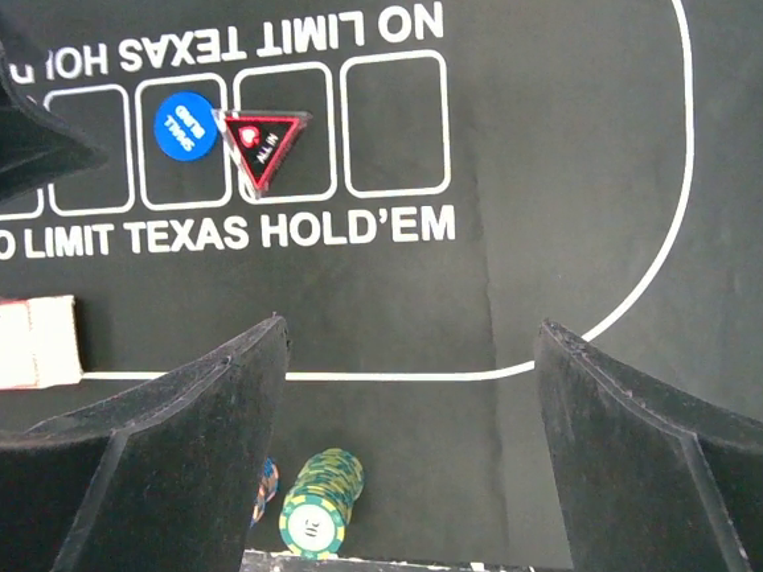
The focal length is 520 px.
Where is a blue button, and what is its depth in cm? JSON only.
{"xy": [184, 123], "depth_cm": 37.2}
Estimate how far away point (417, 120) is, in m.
0.35
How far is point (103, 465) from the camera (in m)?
0.06
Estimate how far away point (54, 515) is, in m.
0.06
